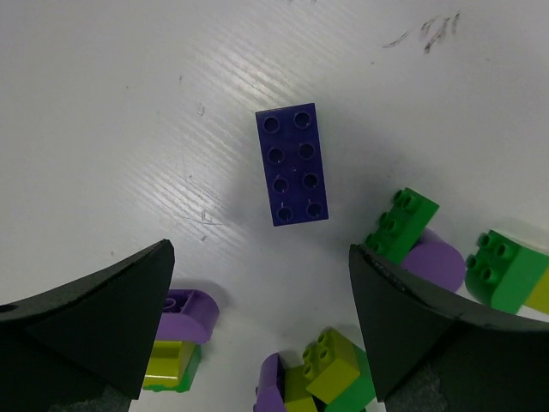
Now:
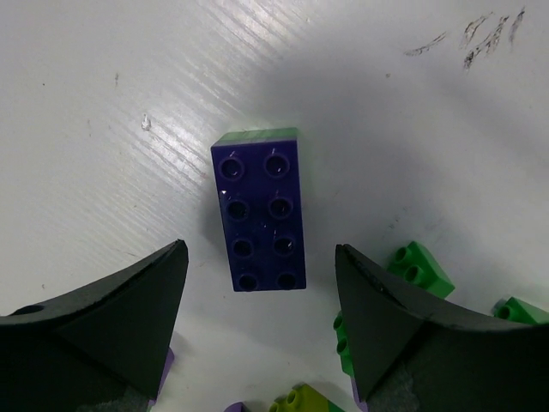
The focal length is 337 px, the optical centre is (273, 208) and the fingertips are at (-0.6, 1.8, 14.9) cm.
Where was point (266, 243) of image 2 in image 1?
[297, 180]
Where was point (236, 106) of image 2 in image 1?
[267, 92]
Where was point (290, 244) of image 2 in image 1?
[315, 179]
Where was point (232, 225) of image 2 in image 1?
[272, 168]
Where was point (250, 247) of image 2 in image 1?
[286, 184]
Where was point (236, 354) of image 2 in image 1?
[271, 303]
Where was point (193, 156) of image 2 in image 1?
[237, 132]
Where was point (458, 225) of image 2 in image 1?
[439, 172]
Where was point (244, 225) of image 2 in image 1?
[281, 167]
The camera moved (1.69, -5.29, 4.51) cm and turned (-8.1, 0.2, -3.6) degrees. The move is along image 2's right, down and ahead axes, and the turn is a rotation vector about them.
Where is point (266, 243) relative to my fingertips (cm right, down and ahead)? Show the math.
Same point in image 1: (297, 180)
Lens distortion: small
With the camera's turn undone = (297, 180) rotated by (8.1, -0.2, 3.6) degrees = (300, 133)
Parallax in y = 133 − 243 = -110 px
Pixels from centre = 133 − 208 = -75 px
Depth = (focal length × move down − pixels from centre × move ahead) ÷ parallax = (337 × (-5.29) − (-75) × 4.51) ÷ (-110) = (-1782.73 − (-338.25)) ÷ (-110) = -1444.48 ÷ (-110) = 13.1 cm
Right of the camera = (x − centre x) × depth ÷ focal length = (266 − 273) × 13.1 ÷ 337 = -0.3 cm
Down from the camera = (y − centre y) × depth ÷ focal length = (243 − 208) × 13.1 ÷ 337 = 1.4 cm
From the fingertips = (right, down, depth) − fingertips = (-0.3, 1.4, 13.1) − (-0.6, 1.8, 14.9) = (0.3, -0.4, -1.8) cm
Between the fingers? maybe
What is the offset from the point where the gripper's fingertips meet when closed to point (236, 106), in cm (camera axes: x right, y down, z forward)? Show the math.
Same point in image 1: (267, 92)
Lens distortion: small
With the camera's turn undone = (267, 92) rotated by (8.1, -0.2, 3.6) degrees = (275, 35)
Parallax in y = 35 − 106 = -71 px
Pixels from centre = 35 − 208 = -173 px
Depth = (focal length × move down − pixels from centre × move ahead) ÷ parallax = (337 × (-5.29) − (-173) × 4.51) ÷ (-71) = (-1782.73 − (-780.23)) ÷ (-71) = -1002.5 ÷ (-71) = 14.1 cm
Right of the camera = (x − centre x) × depth ÷ focal length = (236 − 273) × 14.1 ÷ 337 = -1.5 cm
Down from the camera = (y − centre y) × depth ÷ focal length = (106 − 208) × 14.1 ÷ 337 = -4.3 cm
From the fingertips = (right, down, depth) − fingertips = (-1.5, -4.3, 14.1) − (-0.6, 1.8, 14.9) = (-0.9, -6.1, -0.8) cm
Between the fingers? no
